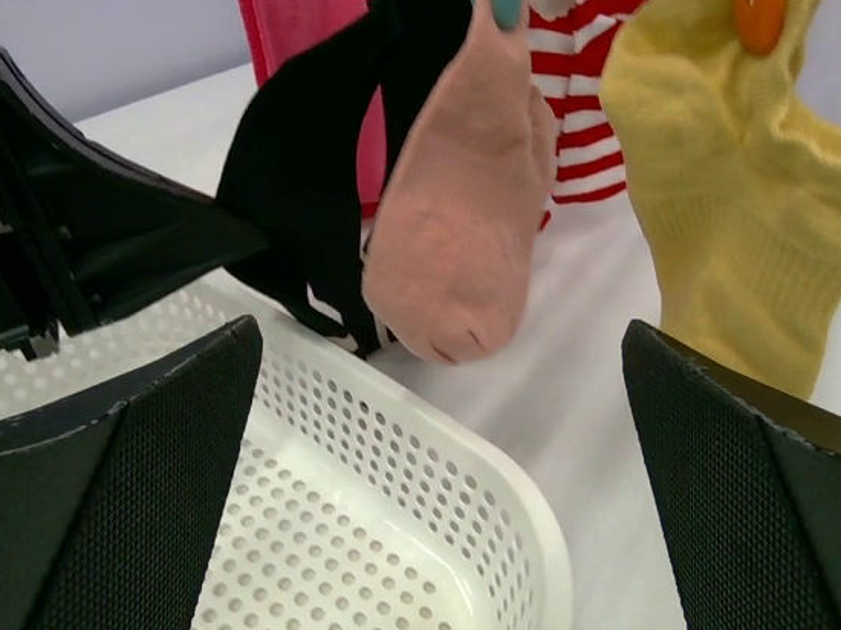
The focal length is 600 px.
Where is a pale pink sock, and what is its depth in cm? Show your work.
Location: (450, 256)
Endpoints: (428, 358), (503, 32)
Apparent size = sqrt((503 - 428)^2 + (358 - 32)^2) = 335 px
Physical size ≈ 12.8 cm
Distance = focal length * physical size / apparent size = 600 * 12.8 / 335 = 22.9 cm
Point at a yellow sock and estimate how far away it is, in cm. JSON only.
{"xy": [759, 201], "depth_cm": 17.0}
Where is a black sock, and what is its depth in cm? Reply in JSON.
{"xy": [289, 167], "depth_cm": 25.8}
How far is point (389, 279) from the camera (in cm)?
22.8
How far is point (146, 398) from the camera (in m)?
0.095
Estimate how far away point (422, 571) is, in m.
0.303
